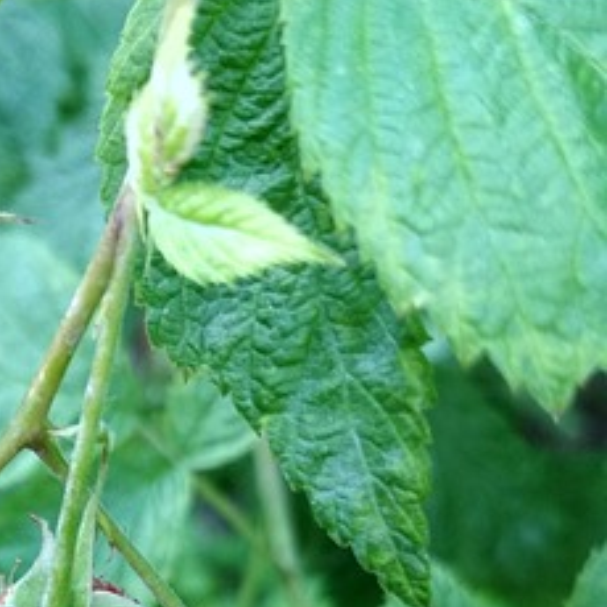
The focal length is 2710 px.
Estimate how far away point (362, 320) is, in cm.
19.7
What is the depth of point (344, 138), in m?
0.191
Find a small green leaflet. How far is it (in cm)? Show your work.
Position in the image: (225, 233)
Endpoints: (146, 217), (336, 257)
Span in the image = sqrt((336 - 146)^2 + (257 - 217)^2) = 194 px
Physical span ≈ 1.2 cm
Distance from the camera = focal length * physical span / span in the image = 2710 * 1.2 / 194 = 16.8 cm
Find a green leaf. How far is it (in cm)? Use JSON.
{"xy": [302, 312], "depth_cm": 19.7}
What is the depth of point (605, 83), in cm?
19.2
